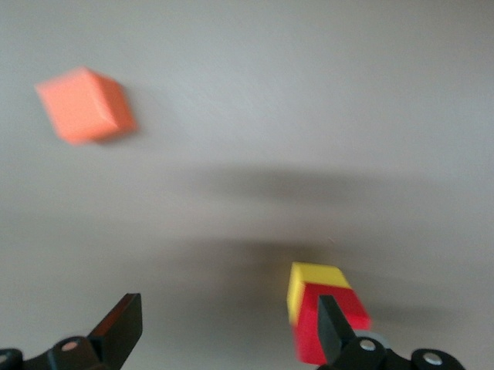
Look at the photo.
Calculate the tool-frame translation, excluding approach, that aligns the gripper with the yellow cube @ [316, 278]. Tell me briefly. The gripper should go 7.7 cm right and 4.0 cm down.
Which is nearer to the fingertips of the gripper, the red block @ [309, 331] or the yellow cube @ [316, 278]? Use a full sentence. Of the two candidates, the red block @ [309, 331] and the yellow cube @ [316, 278], the one nearest the TCP is the red block.
